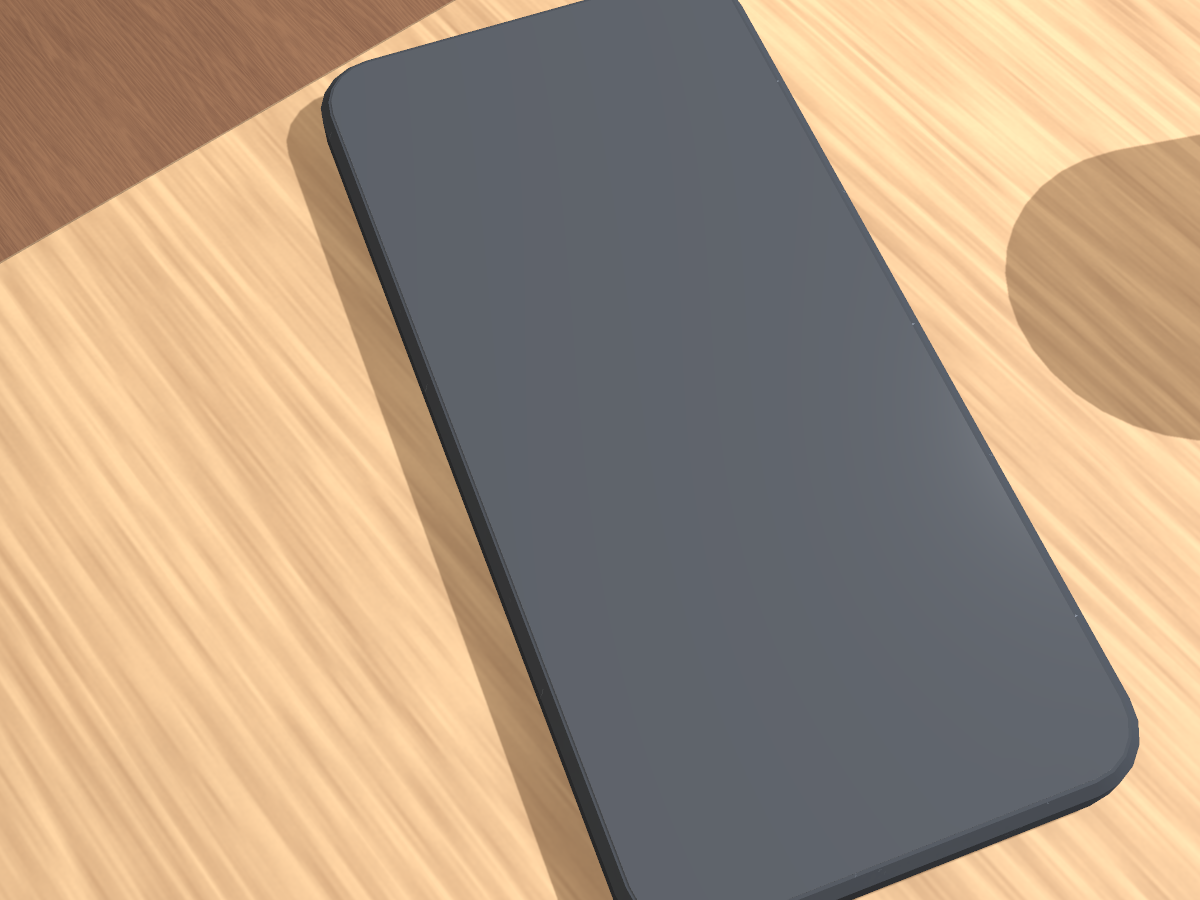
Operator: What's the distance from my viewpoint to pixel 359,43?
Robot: 152.1 centimeters
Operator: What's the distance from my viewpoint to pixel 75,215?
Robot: 142.4 centimeters
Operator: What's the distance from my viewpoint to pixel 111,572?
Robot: 23.6 centimeters
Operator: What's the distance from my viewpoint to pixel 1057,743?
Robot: 21.6 centimeters
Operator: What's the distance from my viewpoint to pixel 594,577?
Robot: 22.7 centimeters
